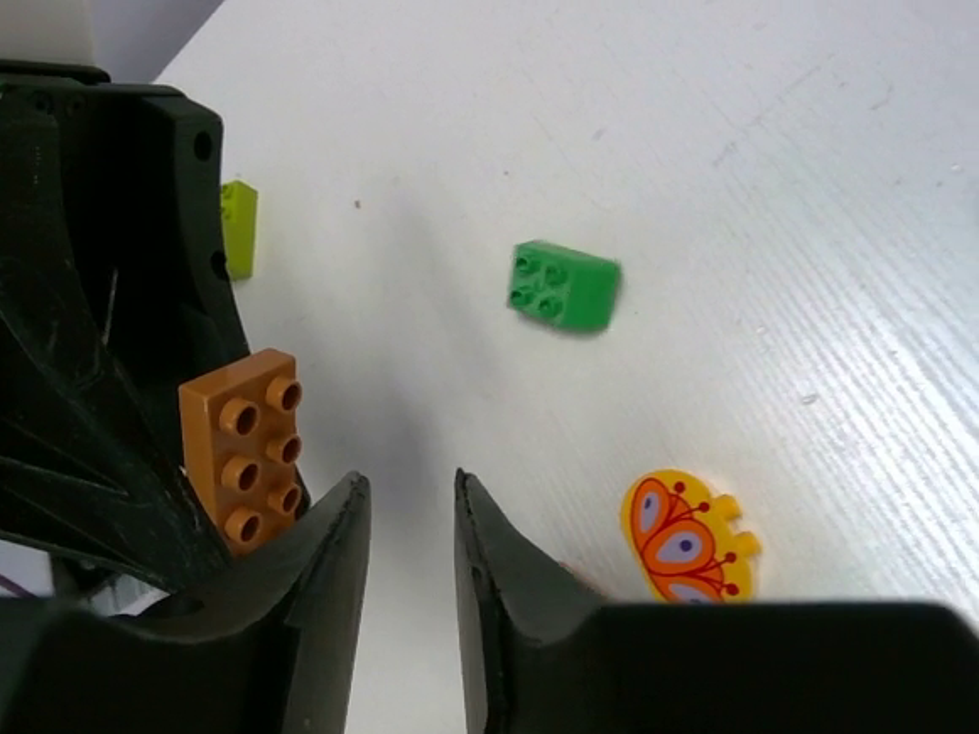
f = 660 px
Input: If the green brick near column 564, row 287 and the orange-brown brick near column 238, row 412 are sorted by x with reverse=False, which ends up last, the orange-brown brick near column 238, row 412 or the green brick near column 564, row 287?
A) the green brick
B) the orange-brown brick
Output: A)
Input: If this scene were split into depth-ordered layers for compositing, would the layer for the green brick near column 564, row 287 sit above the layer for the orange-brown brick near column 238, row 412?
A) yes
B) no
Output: B)
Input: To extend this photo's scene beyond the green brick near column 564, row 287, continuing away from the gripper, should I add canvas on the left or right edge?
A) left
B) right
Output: B)
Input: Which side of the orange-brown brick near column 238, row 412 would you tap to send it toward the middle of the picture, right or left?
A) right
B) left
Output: B)
